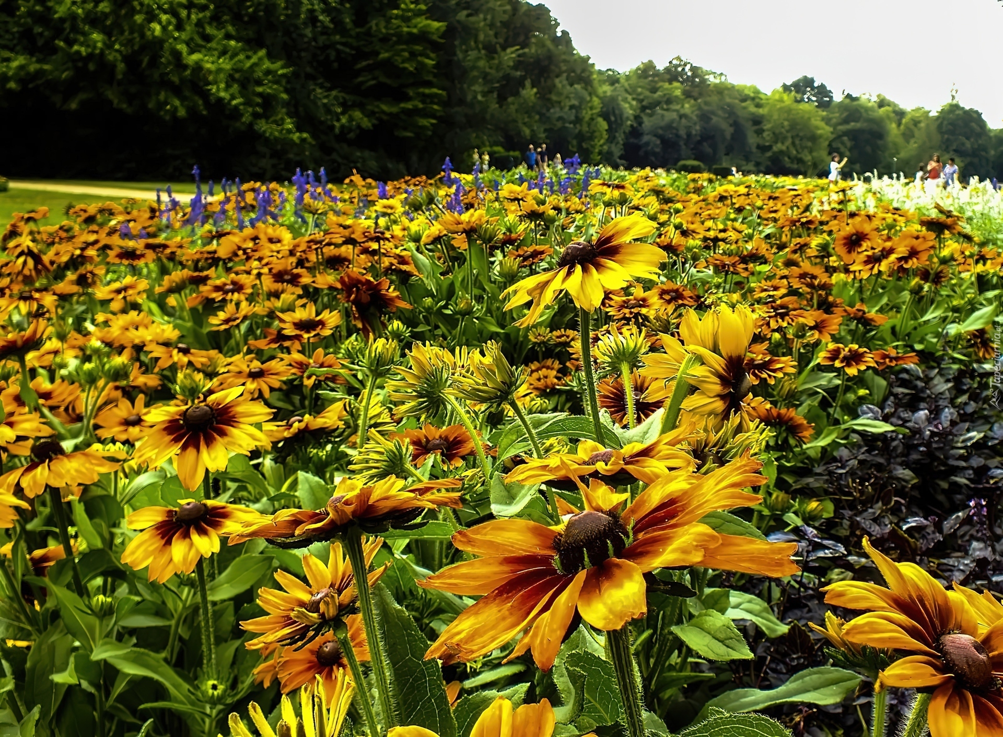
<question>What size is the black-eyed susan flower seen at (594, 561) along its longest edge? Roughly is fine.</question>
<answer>Approx. 11 cm.</answer>
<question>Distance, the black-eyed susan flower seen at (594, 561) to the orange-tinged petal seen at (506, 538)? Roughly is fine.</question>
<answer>Approx. 3 cm.</answer>
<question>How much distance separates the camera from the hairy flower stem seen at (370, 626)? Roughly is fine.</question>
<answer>Approx. 32 cm.</answer>
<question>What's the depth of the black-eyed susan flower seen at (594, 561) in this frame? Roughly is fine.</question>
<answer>Approx. 28 cm.</answer>
